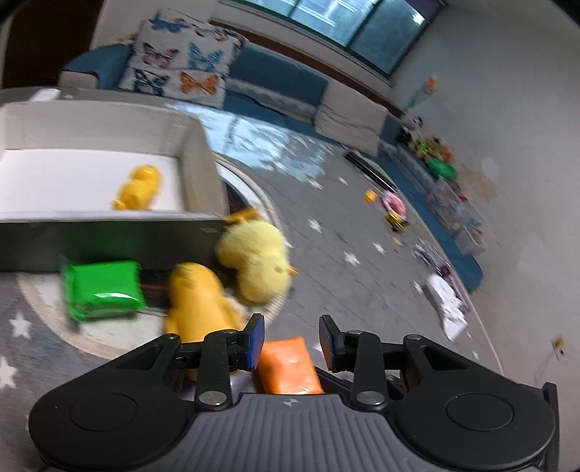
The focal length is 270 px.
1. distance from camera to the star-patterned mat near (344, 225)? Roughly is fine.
16 inches.
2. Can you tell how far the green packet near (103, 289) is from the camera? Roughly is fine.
6 inches.
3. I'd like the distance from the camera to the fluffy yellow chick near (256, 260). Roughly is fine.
9 inches.
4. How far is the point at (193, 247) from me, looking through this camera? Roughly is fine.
9 inches.
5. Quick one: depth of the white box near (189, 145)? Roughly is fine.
12 inches.
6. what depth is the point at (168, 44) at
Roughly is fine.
39 inches.
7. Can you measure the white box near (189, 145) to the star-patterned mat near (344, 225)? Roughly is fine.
10 inches.
